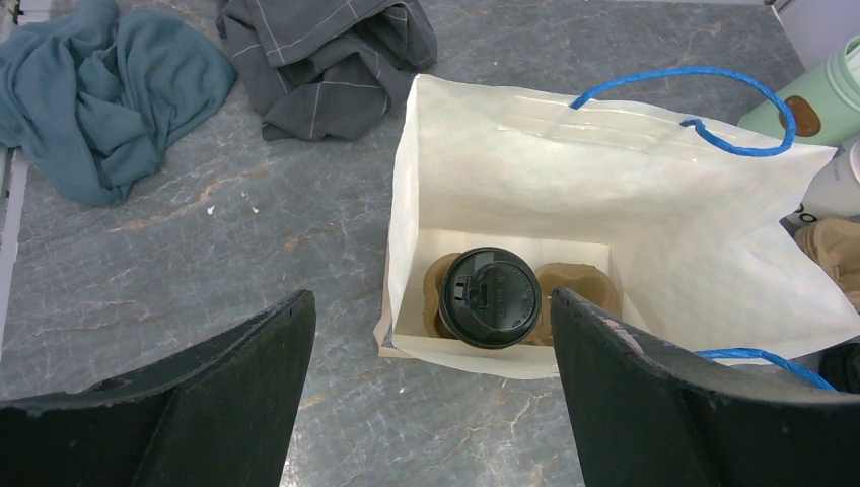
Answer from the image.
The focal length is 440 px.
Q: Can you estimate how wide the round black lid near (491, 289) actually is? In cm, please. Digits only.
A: 8.7
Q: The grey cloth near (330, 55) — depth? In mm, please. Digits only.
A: 489
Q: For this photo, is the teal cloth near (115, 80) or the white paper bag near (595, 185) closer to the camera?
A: white paper bag
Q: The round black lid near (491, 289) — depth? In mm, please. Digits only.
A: 370
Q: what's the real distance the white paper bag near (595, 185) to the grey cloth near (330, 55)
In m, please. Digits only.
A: 0.324
